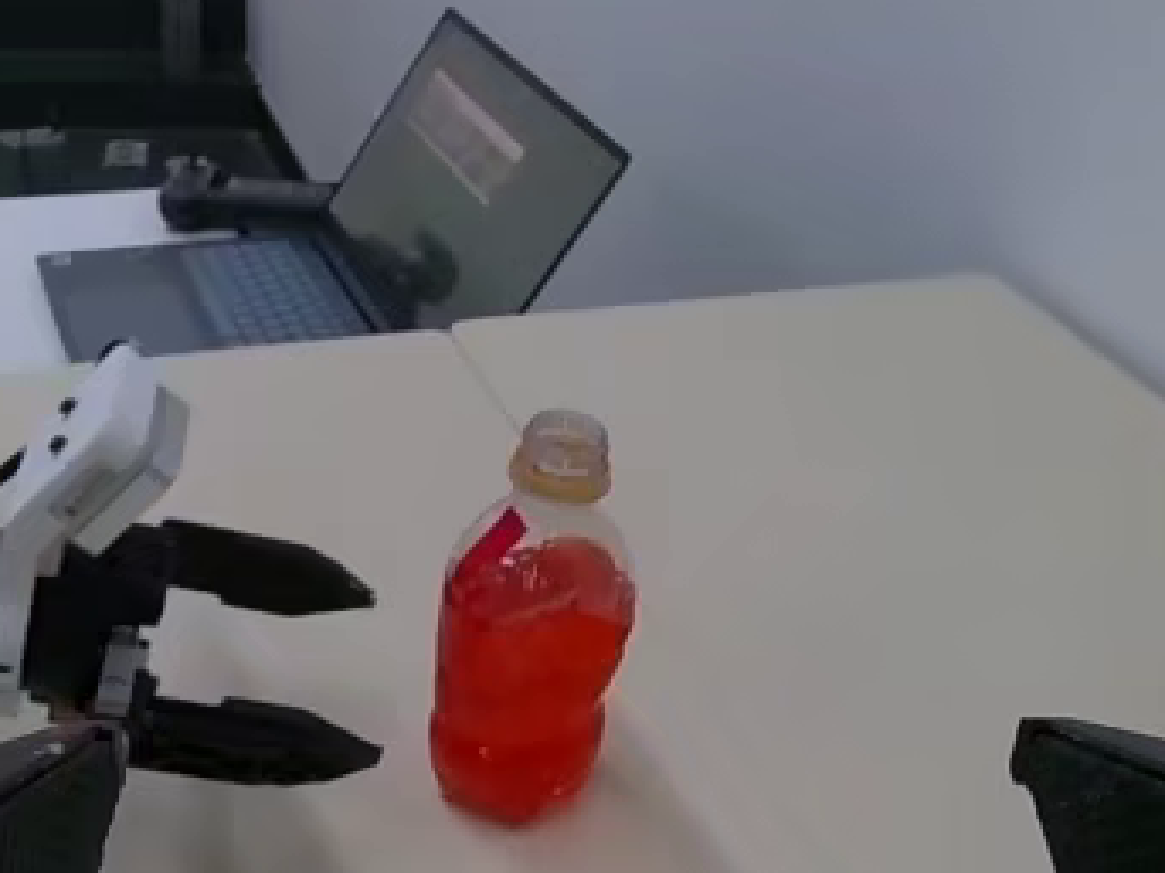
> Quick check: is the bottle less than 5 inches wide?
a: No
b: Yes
b
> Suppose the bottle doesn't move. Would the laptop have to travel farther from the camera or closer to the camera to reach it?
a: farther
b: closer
b
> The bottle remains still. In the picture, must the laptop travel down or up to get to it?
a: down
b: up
a
